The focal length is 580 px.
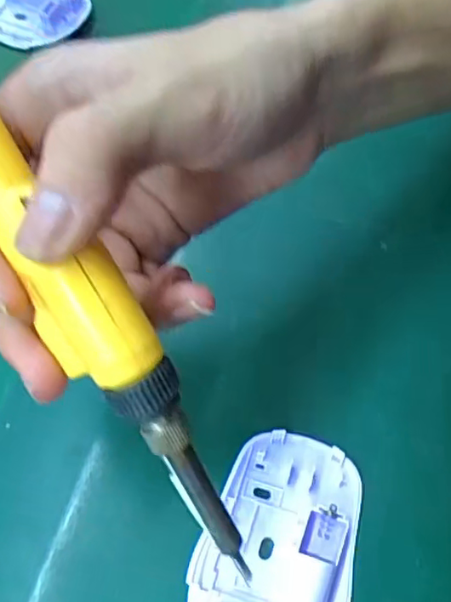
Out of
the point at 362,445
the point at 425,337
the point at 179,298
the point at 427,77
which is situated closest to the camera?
the point at 179,298

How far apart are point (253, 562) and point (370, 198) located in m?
0.192

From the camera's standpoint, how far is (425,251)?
1.035ft

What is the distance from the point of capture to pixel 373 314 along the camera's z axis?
11.89 inches

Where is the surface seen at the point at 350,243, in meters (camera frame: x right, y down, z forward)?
(0.066, -0.030, 0.310)

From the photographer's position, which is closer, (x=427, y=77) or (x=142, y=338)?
(x=142, y=338)

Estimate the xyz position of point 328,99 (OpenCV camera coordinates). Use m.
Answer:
(0.034, -0.066, 0.196)

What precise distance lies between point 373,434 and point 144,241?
0.141 m

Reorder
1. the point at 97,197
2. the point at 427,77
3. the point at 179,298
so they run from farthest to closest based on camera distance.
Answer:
the point at 427,77, the point at 179,298, the point at 97,197

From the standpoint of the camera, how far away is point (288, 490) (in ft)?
0.808

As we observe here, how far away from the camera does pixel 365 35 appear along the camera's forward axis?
0.195 metres

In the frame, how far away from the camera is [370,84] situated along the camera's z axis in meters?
0.210

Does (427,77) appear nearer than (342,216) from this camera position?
Yes

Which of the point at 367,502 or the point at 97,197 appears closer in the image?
the point at 97,197

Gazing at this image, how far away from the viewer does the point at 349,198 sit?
313 millimetres

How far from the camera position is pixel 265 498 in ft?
0.804

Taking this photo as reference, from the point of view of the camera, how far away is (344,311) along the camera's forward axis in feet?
0.987

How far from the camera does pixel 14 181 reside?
0.524 feet

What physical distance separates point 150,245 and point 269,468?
0.365 ft

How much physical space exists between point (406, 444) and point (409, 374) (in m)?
0.037

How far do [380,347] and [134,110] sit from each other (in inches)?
7.70

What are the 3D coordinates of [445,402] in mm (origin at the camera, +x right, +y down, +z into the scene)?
(107, 49, 280)
